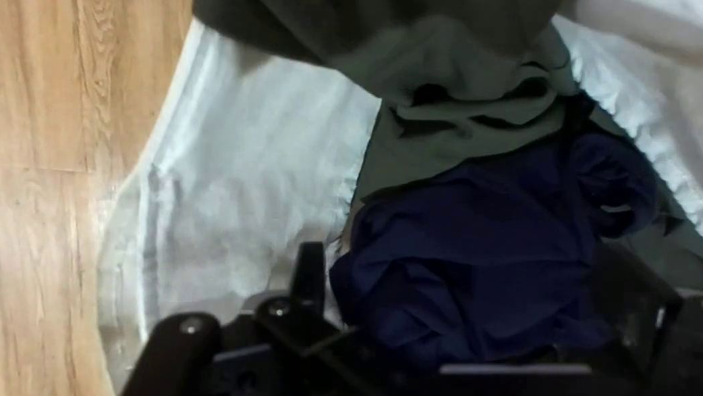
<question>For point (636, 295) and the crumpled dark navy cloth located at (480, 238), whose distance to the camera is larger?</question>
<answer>The crumpled dark navy cloth located at (480, 238), by depth.</answer>
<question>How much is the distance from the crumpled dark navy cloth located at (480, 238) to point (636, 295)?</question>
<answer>Approximately 216 mm.</answer>
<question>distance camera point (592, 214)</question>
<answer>The camera is 335 mm from point (592, 214).</answer>
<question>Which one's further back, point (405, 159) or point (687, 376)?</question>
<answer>That's point (405, 159).</answer>
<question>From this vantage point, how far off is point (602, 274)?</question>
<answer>Close to 152 mm.</answer>
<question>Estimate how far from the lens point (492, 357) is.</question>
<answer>I'd estimate 362 mm.</answer>
